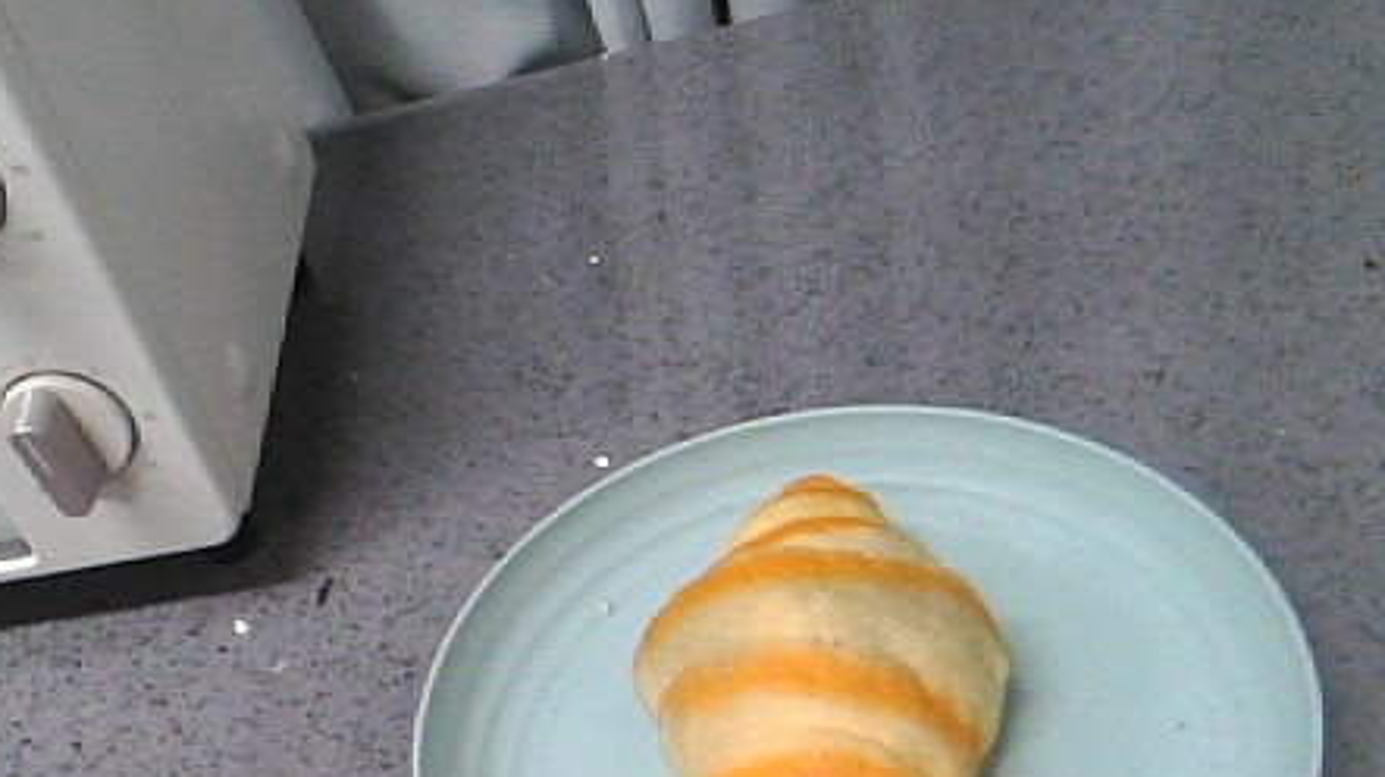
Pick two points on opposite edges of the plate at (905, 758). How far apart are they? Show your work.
Actual size ~ 19.4 cm
Opposite edges: (415, 758), (1320, 758)
Size in pixels = 1320 - 415 = 905 px
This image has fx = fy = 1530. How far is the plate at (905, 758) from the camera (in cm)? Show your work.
Distance = focal length * actual size / size in pixels = 1530 * 19.4 / 905 = 32.8 cm
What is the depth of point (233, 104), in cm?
48.8
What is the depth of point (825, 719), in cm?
32.4
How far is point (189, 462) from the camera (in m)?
0.420
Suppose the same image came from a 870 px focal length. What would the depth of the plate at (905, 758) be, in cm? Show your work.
Distance = focal length * actual size / size in pixels = 870 * 19.4 / 905 = 18.6 cm
